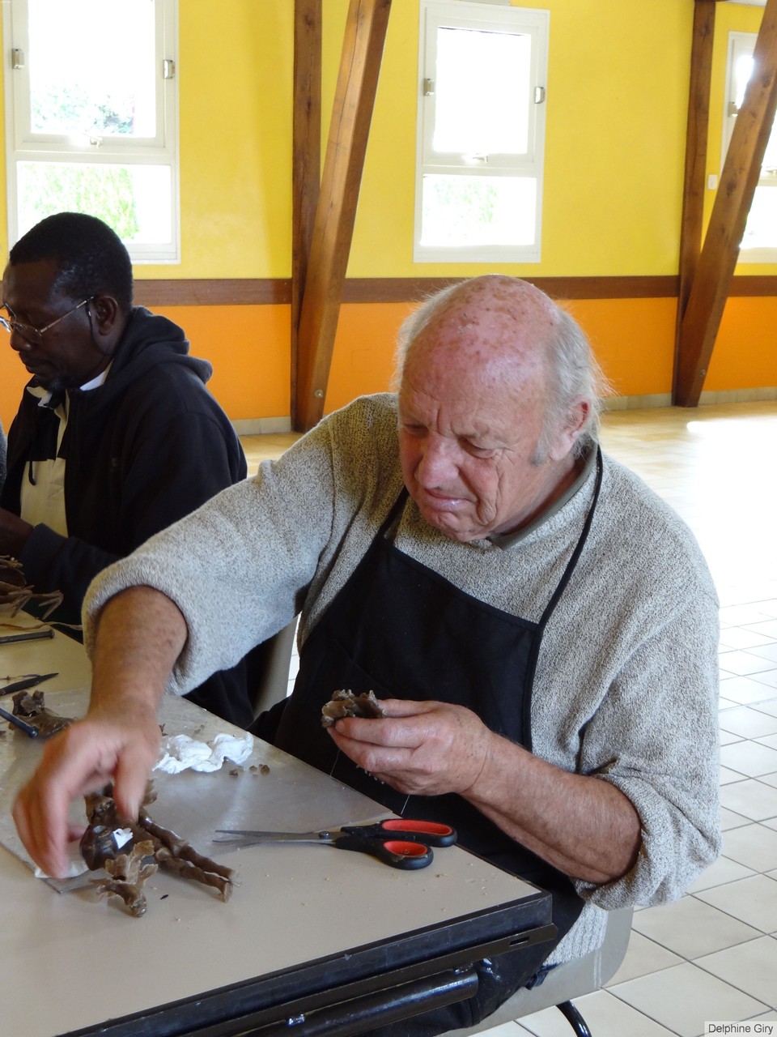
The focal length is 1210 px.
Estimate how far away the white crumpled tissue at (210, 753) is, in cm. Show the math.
Opposite edges: (160, 754), (252, 752)
True size parallel to the image plane ~ 11.3 cm
Apparent size = sqrt((252 - 160)**2 + (754 - 752)**2) = 92 px
Distance from the camera = focal length * true size / apparent size = 1210 * 11.3 / 92 = 148.6 cm
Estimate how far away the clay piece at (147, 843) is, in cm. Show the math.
Opposite edges: (85, 796), (229, 897)
True size parallel to the image plane ~ 17.5 cm
Apparent size = sqrt((229 - 85)**2 + (897 - 796)**2) = 176 px
Distance from the camera = focal length * true size / apparent size = 1210 * 17.5 / 176 = 120.3 cm
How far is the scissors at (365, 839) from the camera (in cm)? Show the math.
Opposite edges: (214, 840), (456, 840)
True size parallel to the image plane ~ 25.7 cm
Apparent size = 456 - 214 = 242 px
Distance from the camera = focal length * true size / apparent size = 1210 * 25.7 / 242 = 128.5 cm
